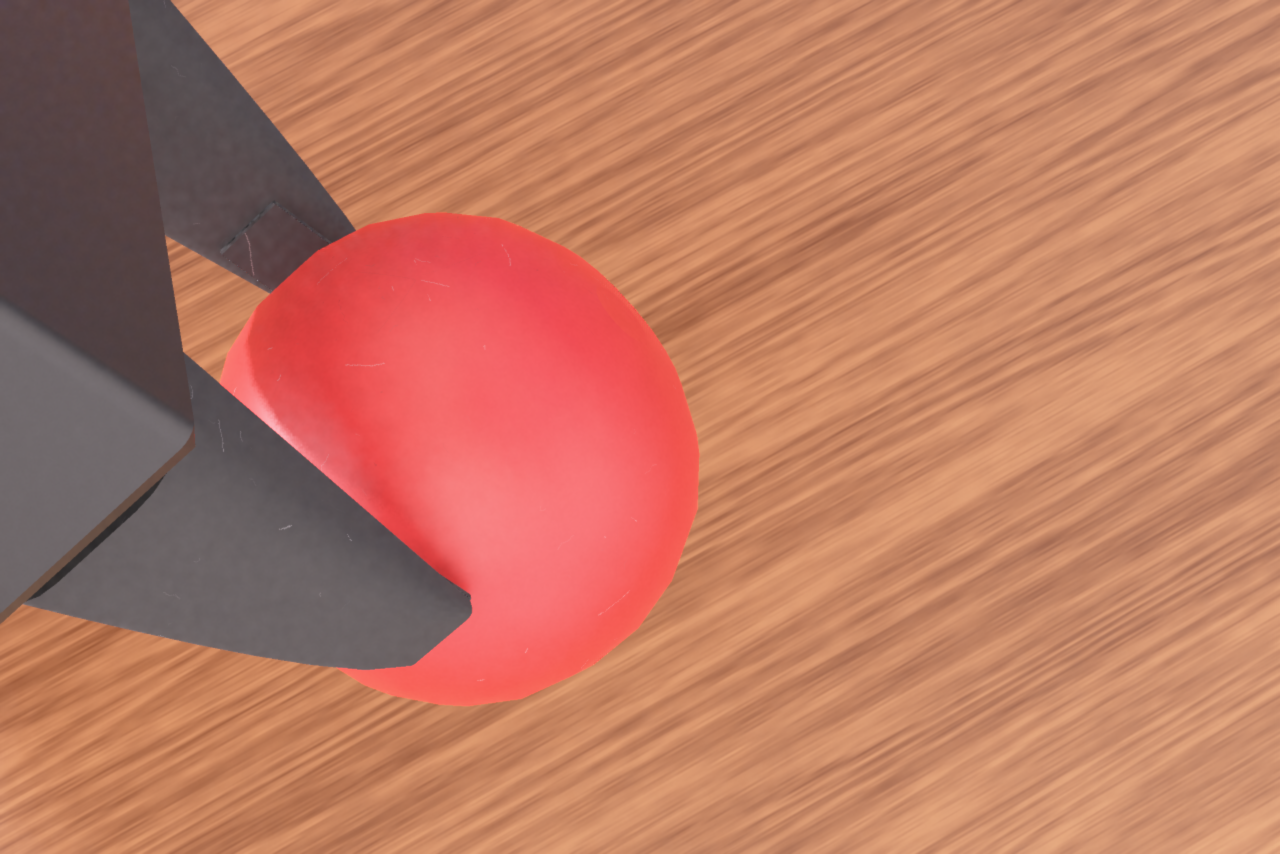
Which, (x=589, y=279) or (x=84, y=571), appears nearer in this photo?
(x=84, y=571)

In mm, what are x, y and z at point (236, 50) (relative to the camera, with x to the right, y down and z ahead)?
(-203, -190, 1382)

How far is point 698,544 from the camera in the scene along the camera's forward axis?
50.82 inches

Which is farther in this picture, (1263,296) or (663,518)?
(1263,296)

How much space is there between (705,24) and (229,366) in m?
1.000

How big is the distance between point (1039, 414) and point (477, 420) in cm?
95.3

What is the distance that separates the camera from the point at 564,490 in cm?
38.2

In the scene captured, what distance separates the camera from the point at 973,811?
1.246m

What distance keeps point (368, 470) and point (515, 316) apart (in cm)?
3.0

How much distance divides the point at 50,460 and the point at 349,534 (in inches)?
2.31

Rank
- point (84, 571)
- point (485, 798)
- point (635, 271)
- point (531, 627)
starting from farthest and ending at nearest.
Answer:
point (635, 271) > point (485, 798) > point (531, 627) > point (84, 571)

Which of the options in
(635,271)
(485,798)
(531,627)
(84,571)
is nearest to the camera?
(84,571)

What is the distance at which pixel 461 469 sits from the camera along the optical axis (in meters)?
0.377

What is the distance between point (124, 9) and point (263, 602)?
0.086 metres

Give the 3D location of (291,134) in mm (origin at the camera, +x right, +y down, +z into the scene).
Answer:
(-174, -146, 1366)

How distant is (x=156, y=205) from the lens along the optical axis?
33.5 centimetres

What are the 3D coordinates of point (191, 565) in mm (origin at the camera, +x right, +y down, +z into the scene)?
(-54, 17, 331)

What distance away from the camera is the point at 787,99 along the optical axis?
4.475 ft

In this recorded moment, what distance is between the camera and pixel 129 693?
127.6cm

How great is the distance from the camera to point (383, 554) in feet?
1.169

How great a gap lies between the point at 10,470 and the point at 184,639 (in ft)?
0.172

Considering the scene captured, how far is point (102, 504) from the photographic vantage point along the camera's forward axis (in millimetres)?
304

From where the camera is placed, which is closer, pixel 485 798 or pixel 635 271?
pixel 485 798
